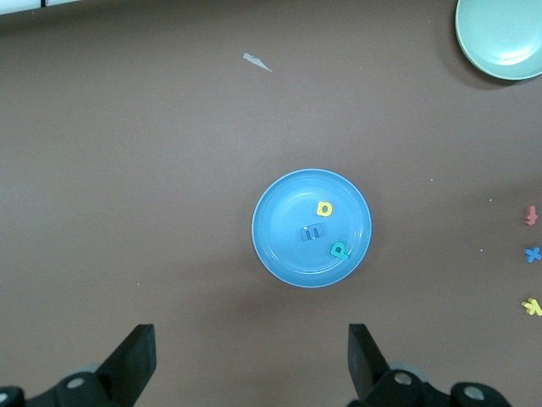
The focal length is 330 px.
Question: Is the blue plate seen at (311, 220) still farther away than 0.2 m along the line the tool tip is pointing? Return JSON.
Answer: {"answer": true}

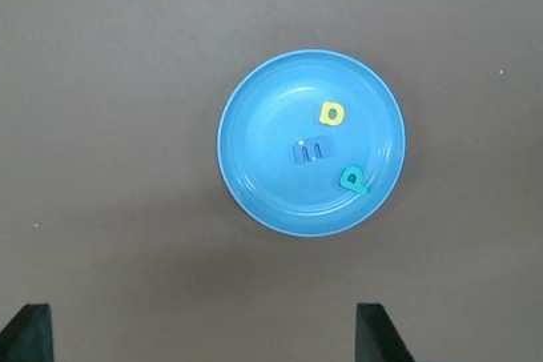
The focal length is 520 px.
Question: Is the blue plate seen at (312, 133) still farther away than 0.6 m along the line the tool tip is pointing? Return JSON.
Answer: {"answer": false}

